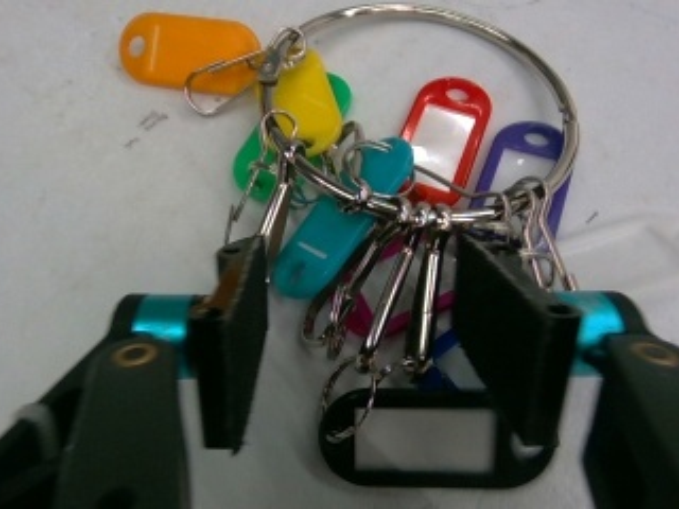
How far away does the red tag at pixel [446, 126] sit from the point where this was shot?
Somewhere near 13.4cm.
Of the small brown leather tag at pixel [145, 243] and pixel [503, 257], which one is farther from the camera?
I don't see a small brown leather tag.
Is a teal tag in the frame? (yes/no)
yes
